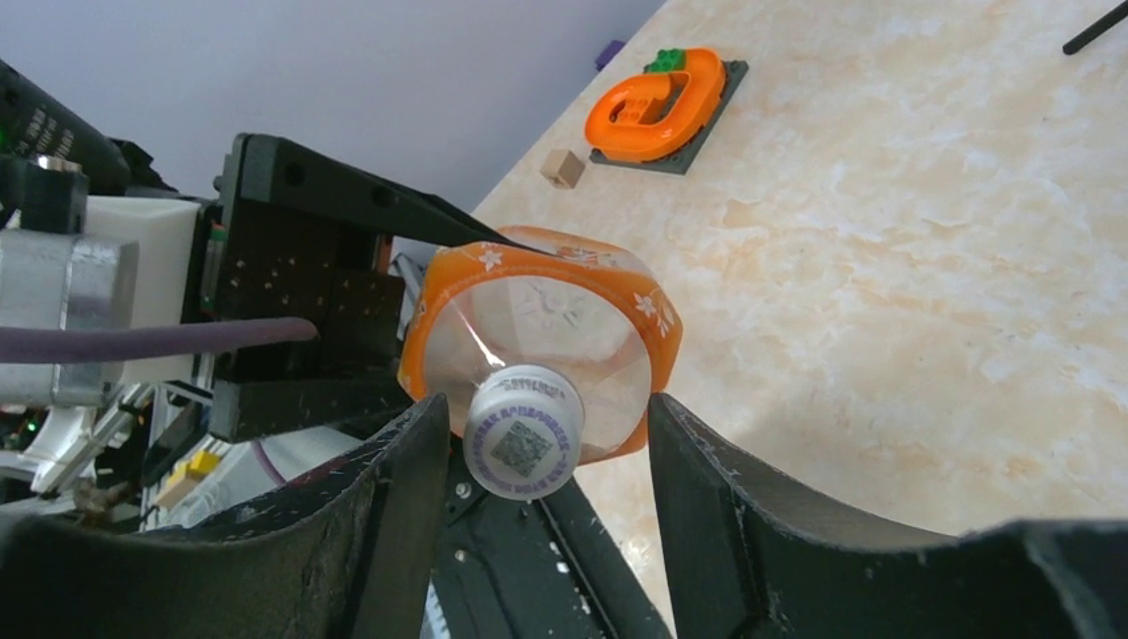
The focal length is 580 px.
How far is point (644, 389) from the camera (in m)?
0.191
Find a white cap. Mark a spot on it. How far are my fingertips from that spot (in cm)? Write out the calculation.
Where the fingertips would meet: pixel (548, 403), depth ~ 14.9 cm
White cap: pixel (527, 406), depth ~ 13.7 cm
Forward = object depth - fingertip depth = 13.7 - 14.9 = -1.2 cm
Right of the fingertips ~ -0.5 cm
Down from the fingertips ~ -0.1 cm
Total distance = sqrt(forward**2 + right**2 + down**2) = sqrt((-1.2)**2 + (-0.5)**2 + (-0.1)**2) = 1.3 cm
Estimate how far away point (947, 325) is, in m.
0.343
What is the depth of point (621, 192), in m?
0.574
